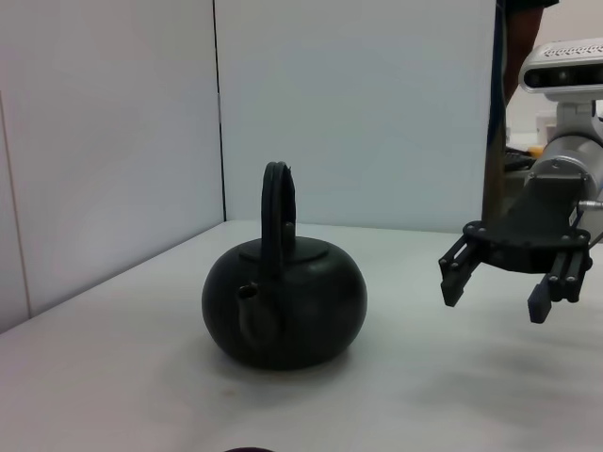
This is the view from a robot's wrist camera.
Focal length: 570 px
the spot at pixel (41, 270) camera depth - 23.2 inches
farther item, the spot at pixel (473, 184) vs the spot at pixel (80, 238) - The spot at pixel (473, 184)
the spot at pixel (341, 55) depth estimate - 32.2 inches
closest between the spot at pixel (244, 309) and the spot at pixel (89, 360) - The spot at pixel (244, 309)
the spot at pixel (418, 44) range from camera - 30.8 inches
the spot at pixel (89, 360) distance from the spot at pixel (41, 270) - 6.2 inches
